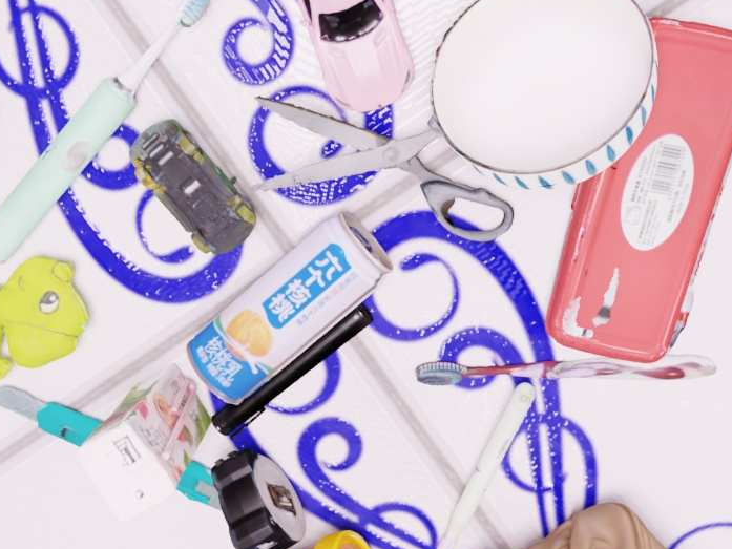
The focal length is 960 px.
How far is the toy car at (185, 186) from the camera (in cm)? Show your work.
Edges: (143, 131), (242, 243)
True span ~ 9.4 cm
Span in pixels = sqrt((242 - 143)**2 + (243 - 131)**2) = 149 px
Distance from the camera = focal length * true span / span in pixels = 960 * 9.4 / 149 = 60.6 cm
